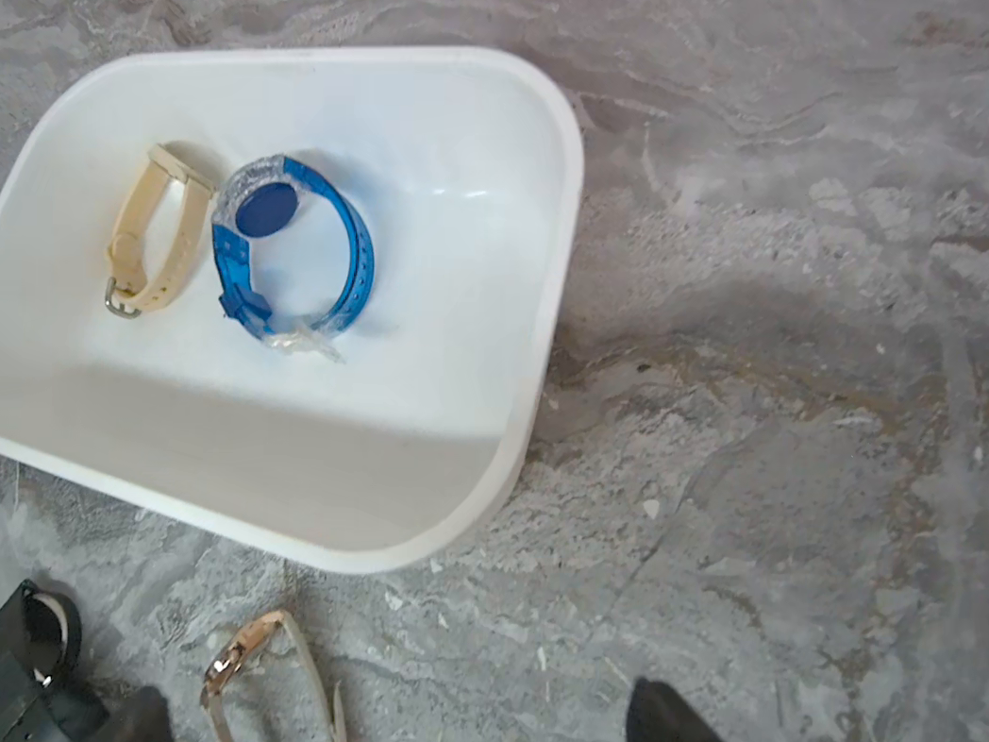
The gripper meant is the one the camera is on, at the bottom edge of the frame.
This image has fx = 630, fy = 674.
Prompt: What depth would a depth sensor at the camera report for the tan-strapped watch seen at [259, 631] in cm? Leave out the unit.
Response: 22.7

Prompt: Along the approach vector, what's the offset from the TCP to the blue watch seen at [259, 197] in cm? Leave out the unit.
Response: 21.7

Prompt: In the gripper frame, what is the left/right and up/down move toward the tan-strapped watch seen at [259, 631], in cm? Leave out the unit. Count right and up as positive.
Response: -5.5, -9.4

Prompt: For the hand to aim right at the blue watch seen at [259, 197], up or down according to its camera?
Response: up

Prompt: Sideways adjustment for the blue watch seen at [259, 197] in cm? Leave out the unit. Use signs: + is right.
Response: -6.8

